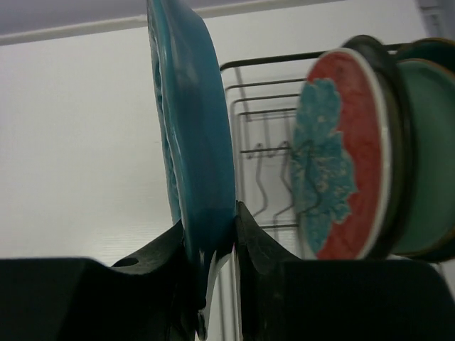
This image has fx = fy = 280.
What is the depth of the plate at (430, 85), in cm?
24.1
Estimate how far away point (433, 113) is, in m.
0.237
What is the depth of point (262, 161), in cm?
41.5
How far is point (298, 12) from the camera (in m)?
0.495
